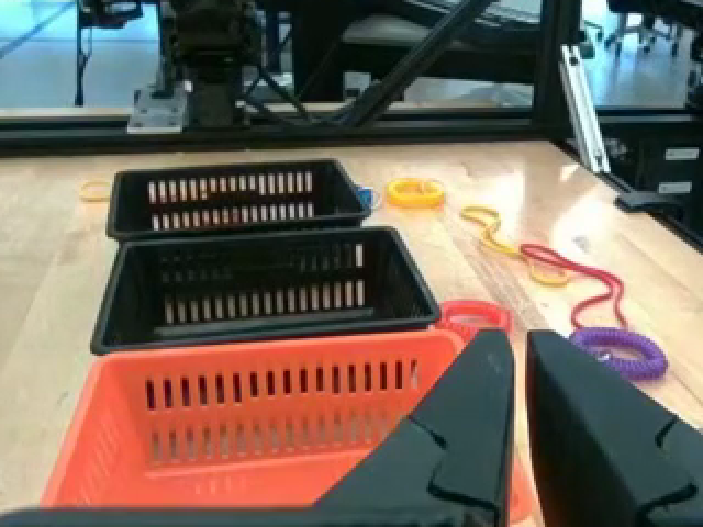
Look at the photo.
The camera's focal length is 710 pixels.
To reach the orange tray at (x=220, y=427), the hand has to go left.
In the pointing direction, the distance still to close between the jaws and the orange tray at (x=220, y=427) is 16cm.
